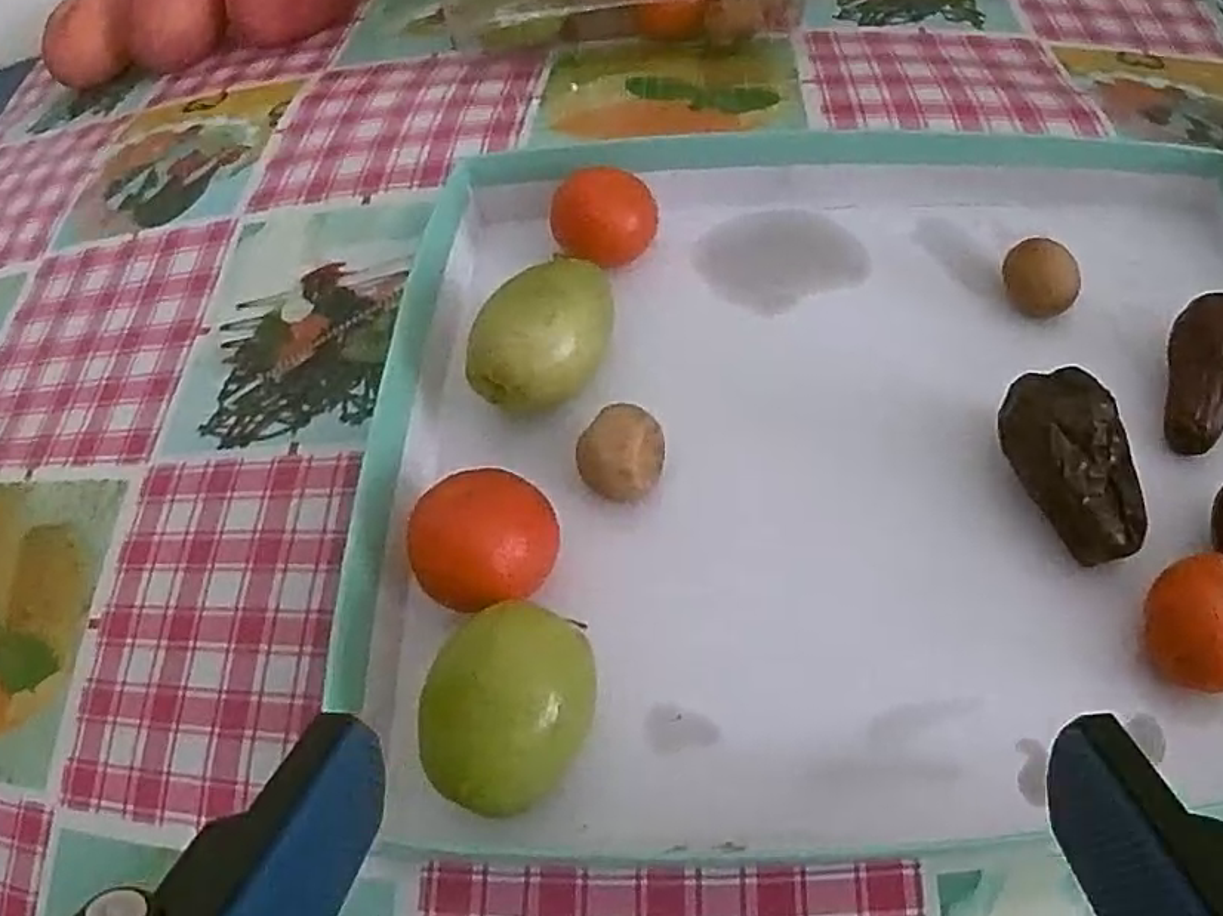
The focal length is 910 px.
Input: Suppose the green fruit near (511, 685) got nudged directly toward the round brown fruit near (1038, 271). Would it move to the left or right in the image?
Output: right
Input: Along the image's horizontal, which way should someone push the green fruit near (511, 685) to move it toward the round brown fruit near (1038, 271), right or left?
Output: right
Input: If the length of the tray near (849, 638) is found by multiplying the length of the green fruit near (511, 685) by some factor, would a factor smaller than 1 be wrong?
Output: yes
